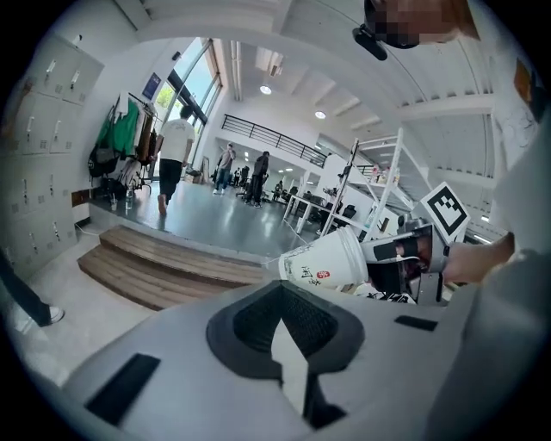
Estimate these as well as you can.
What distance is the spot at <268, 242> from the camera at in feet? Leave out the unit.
6
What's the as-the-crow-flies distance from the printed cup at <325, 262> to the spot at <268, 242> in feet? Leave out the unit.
6
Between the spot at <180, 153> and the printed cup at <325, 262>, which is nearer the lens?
printed cup at <325, 262>
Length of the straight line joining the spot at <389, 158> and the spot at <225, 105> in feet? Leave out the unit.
23
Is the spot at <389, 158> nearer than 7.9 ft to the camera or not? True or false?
True.
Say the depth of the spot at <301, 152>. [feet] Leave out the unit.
22
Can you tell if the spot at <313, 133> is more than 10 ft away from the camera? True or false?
True.
